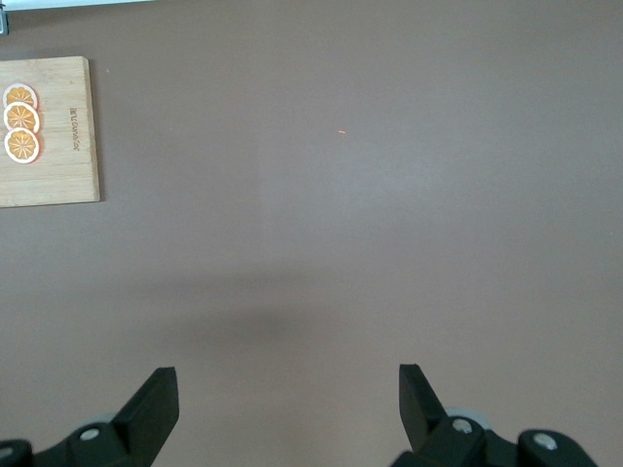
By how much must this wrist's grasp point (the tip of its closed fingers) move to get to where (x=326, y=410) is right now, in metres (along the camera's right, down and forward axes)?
(0.033, 0.247, 0.494)

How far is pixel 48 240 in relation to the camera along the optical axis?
650mm

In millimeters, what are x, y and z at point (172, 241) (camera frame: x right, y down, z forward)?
(-242, 12, 645)

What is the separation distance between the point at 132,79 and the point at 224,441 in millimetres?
647

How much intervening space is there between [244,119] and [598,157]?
0.589 m

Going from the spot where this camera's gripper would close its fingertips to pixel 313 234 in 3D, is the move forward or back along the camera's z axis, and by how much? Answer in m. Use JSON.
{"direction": "forward", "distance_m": 0.474}

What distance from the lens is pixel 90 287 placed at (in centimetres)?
65.4

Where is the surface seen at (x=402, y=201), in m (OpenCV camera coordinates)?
(0.148, -0.055, 0.630)

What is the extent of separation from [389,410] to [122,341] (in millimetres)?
485

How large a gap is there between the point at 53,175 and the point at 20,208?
0.284 ft

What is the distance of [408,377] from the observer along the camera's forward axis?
0.142 metres

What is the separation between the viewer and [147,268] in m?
0.649

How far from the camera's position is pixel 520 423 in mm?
650

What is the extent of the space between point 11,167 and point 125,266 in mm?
251

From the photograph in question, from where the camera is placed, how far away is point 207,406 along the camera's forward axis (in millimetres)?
663

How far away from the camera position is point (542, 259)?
0.630m

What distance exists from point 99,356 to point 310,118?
0.556 m

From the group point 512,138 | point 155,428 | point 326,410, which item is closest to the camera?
point 155,428

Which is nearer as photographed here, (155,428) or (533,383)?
(155,428)

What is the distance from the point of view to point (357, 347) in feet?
2.128

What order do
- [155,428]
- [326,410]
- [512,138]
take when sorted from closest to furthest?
[155,428] < [512,138] < [326,410]

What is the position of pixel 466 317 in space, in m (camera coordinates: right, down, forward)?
(0.261, 0.141, 0.640)

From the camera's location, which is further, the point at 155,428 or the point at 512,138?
the point at 512,138

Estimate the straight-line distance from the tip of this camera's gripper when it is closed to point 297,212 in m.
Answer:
0.482

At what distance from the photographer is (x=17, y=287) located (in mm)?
657

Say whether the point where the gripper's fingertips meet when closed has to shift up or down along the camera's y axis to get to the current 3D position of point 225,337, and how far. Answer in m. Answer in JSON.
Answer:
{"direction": "down", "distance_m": 0.118}

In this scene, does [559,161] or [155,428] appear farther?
[559,161]
